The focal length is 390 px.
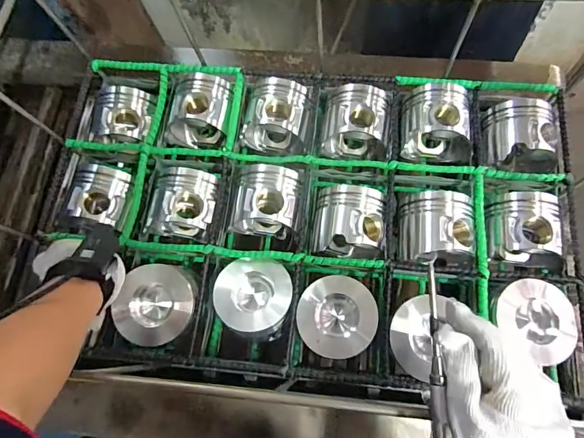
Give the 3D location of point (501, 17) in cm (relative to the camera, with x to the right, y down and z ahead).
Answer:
(42.6, -40.9, 76.1)

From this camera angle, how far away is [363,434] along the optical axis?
0.54 meters

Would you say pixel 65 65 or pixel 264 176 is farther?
pixel 65 65

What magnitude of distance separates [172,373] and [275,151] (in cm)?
39.4

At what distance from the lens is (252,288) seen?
582mm

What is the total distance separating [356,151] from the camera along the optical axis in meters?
0.67

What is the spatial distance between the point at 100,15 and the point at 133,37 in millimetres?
94

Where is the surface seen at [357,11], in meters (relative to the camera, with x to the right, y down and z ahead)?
(0.158, -0.496, 0.918)

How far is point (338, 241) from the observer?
1.945 ft

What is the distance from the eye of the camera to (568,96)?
4.720ft

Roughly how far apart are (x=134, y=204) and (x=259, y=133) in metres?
0.23

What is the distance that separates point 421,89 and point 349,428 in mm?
533

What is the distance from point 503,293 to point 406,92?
0.35 meters

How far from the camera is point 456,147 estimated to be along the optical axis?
64.1 cm

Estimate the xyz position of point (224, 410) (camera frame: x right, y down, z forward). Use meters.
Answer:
(-0.096, 0.278, 0.570)

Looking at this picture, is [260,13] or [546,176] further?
[260,13]

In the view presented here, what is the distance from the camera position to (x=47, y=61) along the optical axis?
813 mm

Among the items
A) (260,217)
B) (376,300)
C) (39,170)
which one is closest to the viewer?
(376,300)

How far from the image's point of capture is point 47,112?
818mm

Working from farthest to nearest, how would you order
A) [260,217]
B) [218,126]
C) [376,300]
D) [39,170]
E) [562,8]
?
[562,8] > [39,170] > [218,126] > [260,217] > [376,300]

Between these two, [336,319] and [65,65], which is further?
[65,65]

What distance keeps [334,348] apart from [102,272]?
29.9 centimetres

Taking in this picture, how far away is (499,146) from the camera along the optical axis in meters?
0.60
